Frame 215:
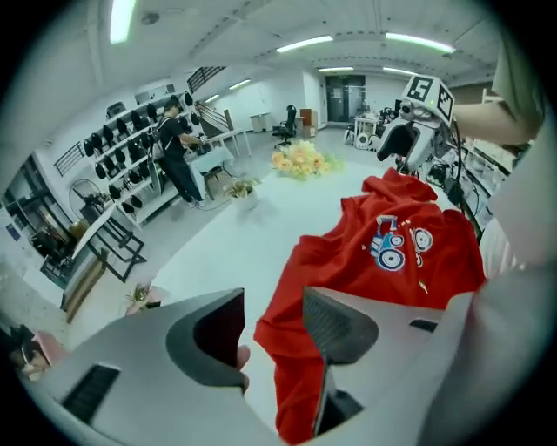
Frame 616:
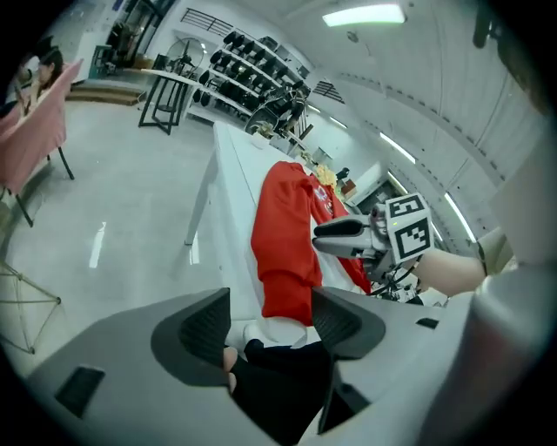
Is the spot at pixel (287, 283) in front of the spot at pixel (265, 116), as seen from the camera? yes
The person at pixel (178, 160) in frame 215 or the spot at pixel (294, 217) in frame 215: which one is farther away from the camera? the person at pixel (178, 160) in frame 215
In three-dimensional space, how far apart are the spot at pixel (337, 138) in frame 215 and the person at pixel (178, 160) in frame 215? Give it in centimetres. ~447.4 centimeters
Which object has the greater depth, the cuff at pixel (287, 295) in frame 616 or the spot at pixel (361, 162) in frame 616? the spot at pixel (361, 162) in frame 616
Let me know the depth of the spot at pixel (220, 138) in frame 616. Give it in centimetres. ~29.1 centimeters
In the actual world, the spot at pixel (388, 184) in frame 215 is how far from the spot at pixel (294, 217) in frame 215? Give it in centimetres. ~24.4 centimeters
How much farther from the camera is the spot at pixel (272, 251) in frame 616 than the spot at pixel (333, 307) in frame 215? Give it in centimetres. 6.2 centimeters
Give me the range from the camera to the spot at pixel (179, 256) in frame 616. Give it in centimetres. ~75.4 centimeters
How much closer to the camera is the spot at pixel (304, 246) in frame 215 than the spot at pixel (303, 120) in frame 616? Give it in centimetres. 534.6 centimeters
